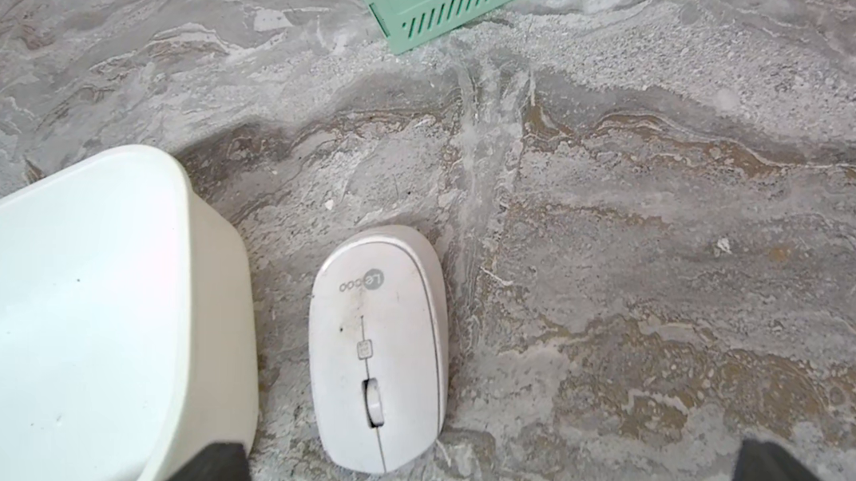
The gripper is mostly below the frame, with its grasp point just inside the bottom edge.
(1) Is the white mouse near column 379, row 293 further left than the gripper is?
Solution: Yep.
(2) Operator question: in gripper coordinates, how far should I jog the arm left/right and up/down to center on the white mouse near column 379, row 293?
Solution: Go 51 millimeters to the left and 61 millimeters down.
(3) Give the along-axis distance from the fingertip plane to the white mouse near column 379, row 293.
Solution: The white mouse near column 379, row 293 is 120 millimeters ahead.
